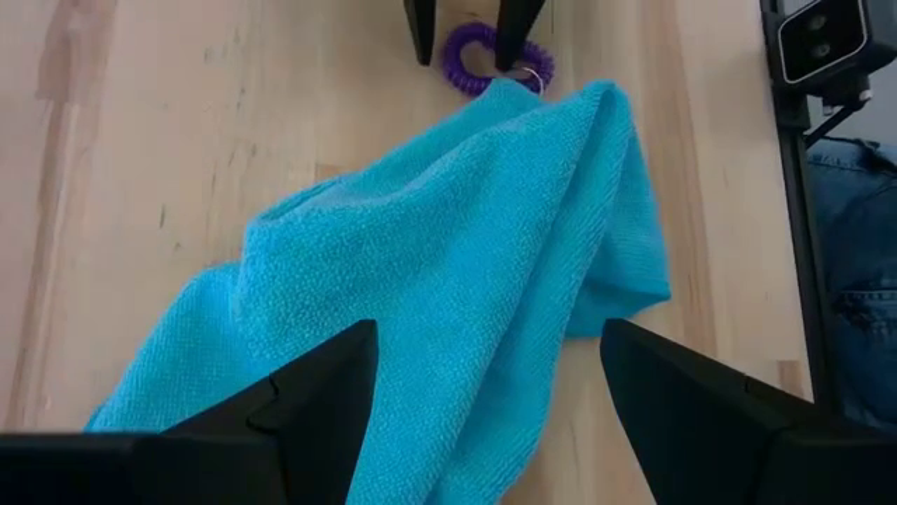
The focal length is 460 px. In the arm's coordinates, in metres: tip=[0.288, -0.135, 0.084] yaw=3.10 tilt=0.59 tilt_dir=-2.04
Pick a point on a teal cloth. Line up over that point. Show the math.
Teal cloth: pixel (484, 244)
Spot straight below the gripper: (439, 338)
Offset right in the picture ≈ 0.016 m
Offset up in the picture ≈ 0.034 m
Picture right, in the arm's axes = (cos(yaw), sin(yaw)) = (cos(3.10), sin(3.10)) = (-0.999, 0.042)
Picture up, in the arm's axes = (-sin(yaw), cos(yaw)) = (-0.042, -0.999)
Move = offset right · picture right + offset up · picture up = 0.016 · (-0.999, 0.042) + 0.034 · (-0.042, -0.999) = (-0.017, -0.033) m
Target = tip + move = (0.288, -0.135) + (-0.017, -0.033) = (0.271, -0.168) m
Distance to move = √((-0.017)² + (-0.033)²) = 0.037 m
Lined up to begin with (within 0.02 m)? 0.037 ≥ 0.02, so no
